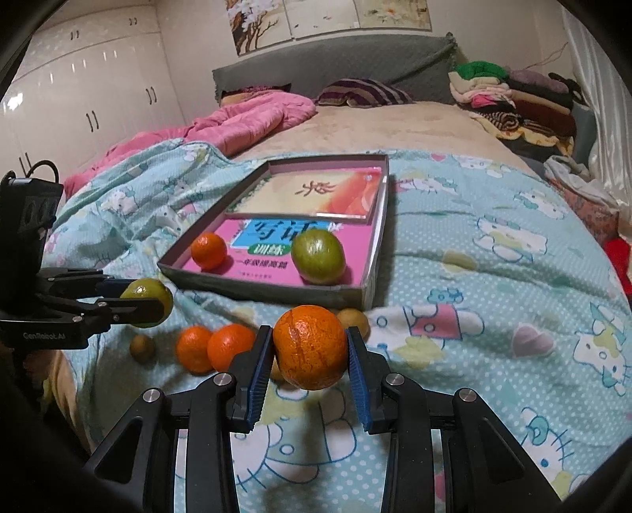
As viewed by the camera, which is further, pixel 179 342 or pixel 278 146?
pixel 278 146

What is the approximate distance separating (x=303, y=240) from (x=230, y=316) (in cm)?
8.8

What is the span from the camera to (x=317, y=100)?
1438mm

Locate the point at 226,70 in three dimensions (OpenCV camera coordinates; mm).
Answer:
(-813, -1925, 1649)

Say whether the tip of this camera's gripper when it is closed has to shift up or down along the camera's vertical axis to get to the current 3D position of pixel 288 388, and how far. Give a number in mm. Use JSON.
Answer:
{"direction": "down", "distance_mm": 45}

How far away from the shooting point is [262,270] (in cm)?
23.8

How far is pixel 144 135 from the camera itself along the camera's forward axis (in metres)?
0.847

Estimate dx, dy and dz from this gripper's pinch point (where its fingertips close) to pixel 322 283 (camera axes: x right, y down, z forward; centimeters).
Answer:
(0.8, -2.6, 6.7)

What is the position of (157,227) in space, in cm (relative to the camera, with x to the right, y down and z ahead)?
(-27.6, -7.6, 37.0)

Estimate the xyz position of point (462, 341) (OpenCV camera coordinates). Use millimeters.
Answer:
(101, 47, 135)

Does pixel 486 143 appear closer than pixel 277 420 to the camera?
No

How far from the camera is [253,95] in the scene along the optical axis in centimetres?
166.5

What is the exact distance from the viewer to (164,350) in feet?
0.605

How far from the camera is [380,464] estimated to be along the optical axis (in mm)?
100

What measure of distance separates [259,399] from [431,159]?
1.549 feet

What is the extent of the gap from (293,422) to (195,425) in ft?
0.328

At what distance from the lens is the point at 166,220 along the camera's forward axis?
1.153 ft

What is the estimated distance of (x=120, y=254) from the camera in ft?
1.152

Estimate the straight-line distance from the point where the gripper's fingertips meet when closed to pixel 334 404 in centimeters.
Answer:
5.2

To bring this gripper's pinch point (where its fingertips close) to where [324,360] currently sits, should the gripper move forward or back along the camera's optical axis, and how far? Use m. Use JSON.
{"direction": "back", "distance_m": 0.033}

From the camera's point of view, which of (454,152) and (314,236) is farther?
(454,152)

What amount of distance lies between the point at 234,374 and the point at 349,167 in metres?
0.386

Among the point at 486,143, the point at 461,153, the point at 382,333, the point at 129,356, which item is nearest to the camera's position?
the point at 382,333

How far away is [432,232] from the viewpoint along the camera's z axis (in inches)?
8.91

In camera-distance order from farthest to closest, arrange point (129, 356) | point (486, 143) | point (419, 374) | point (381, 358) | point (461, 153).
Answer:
point (486, 143), point (461, 153), point (129, 356), point (419, 374), point (381, 358)

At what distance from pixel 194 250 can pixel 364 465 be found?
242 mm

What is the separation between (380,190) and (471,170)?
0.685 ft
